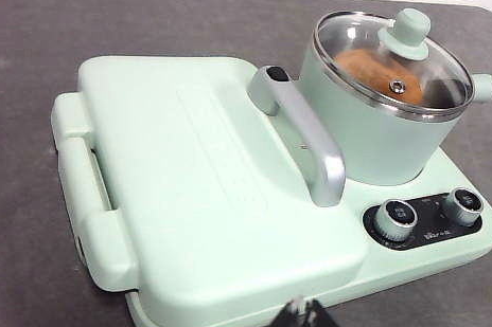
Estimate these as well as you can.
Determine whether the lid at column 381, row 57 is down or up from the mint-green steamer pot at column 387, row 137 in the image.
up

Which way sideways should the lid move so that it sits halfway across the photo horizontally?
left

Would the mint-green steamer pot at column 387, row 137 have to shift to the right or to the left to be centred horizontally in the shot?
left

